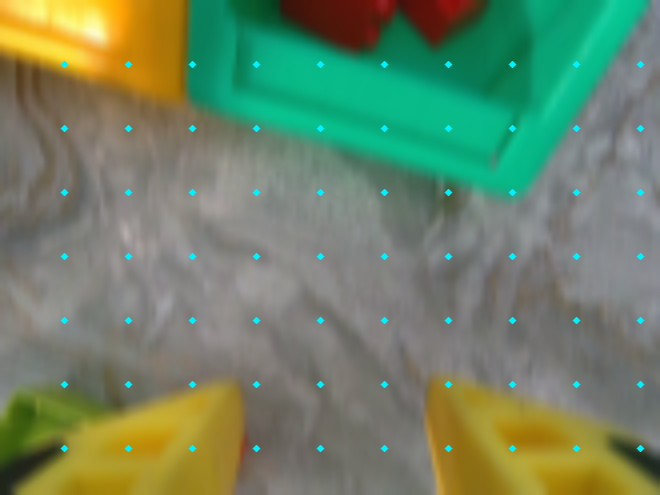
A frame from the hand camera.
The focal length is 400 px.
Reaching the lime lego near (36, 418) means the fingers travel 9 cm left, 3 cm down and 2 cm forward.
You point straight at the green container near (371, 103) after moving 1 cm right and 6 cm up.
